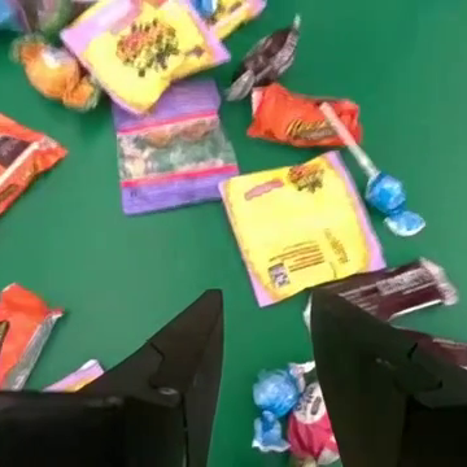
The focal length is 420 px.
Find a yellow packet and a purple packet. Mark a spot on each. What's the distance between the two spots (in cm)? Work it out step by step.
Yellow packet: pixel (300, 228), depth ~ 24.6 cm
Purple packet: pixel (173, 155), depth ~ 26.5 cm
Gap in the image plane ~ 9.0 cm
Depth gap = 26.5 - 24.6 = 1.9 cm
Straight-line distance = sqrt(gap in the image plane**2 + depth gap**2) = sqrt(9.0**2 + 1.9**2) = 9.2 cm
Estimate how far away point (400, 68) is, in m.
0.31
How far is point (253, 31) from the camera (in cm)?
30.8
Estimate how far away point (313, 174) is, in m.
0.26
